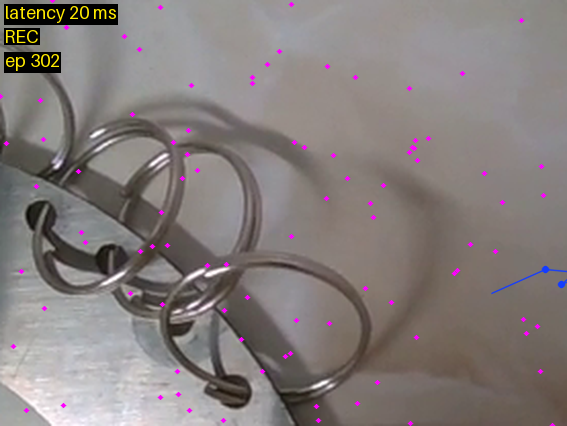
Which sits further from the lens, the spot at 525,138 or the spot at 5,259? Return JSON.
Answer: {"value": "spot at 5,259"}
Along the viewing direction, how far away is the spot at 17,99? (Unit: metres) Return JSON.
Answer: {"value_m": 0.115}
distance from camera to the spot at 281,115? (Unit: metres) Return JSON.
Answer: {"value_m": 0.102}
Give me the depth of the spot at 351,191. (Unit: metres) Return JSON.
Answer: {"value_m": 0.099}
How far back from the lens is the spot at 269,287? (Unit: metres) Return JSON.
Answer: {"value_m": 0.101}
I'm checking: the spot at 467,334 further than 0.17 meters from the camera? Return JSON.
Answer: {"value": false}
